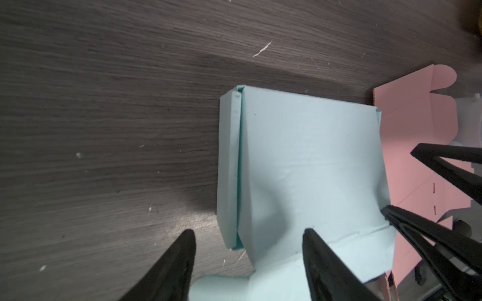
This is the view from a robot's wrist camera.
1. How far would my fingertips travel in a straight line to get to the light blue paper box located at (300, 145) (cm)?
approximately 6.8 cm
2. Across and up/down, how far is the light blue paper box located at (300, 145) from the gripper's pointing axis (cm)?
right 3.9 cm and up 3.3 cm
